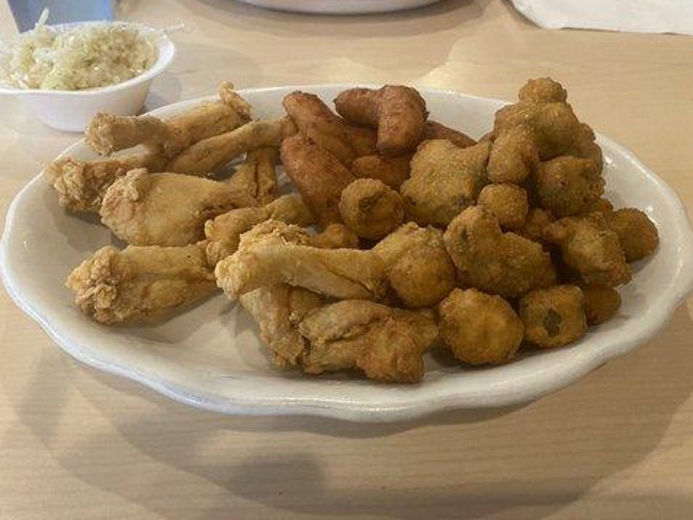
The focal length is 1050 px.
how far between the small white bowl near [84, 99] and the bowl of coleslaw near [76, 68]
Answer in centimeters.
Around 2.0cm

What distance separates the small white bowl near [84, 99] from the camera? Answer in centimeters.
Around 61.1cm

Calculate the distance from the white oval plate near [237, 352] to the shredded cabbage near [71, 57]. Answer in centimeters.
Around 23.5cm

